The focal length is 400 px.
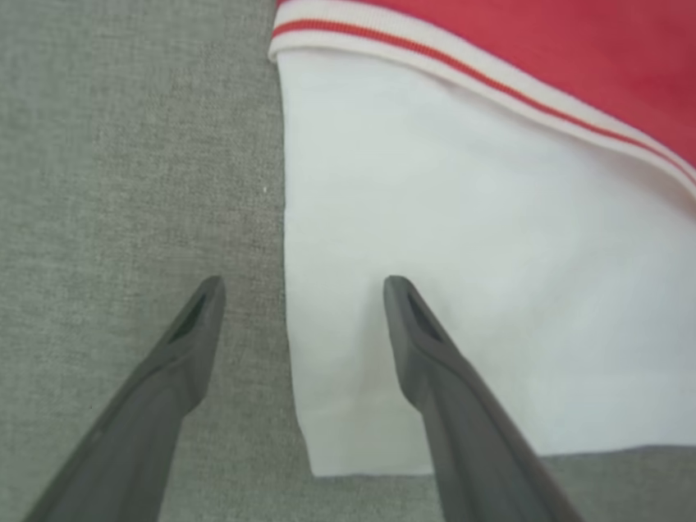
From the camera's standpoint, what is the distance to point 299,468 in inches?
4.35

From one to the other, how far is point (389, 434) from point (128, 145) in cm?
10.8

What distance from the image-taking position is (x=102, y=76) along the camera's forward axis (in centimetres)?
10.3

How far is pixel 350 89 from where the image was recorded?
112 mm

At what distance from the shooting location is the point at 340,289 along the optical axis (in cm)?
10.9

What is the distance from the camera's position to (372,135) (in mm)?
112

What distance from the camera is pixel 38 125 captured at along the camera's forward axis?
0.10m

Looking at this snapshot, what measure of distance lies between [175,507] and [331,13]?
14.3 centimetres

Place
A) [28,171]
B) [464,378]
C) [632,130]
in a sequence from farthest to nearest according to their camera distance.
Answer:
[632,130], [28,171], [464,378]

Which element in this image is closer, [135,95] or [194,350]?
[194,350]

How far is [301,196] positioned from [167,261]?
40 millimetres

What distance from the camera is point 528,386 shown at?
113 mm

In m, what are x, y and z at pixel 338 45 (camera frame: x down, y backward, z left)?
(-0.060, -0.109, 0.003)

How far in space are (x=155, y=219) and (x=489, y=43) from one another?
0.11m

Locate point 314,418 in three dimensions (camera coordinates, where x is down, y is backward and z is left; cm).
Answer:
(4.3, -11.0, 0.9)

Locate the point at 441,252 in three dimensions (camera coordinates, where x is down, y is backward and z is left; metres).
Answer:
(-0.002, -0.112, -0.025)

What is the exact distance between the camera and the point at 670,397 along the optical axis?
122mm

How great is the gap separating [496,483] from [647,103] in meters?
0.13

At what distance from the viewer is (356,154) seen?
4.37 inches

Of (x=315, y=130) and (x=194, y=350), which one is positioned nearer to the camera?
(x=194, y=350)

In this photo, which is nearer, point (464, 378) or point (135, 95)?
point (464, 378)

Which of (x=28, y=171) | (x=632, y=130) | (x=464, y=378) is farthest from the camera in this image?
(x=632, y=130)

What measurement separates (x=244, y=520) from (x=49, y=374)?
66mm
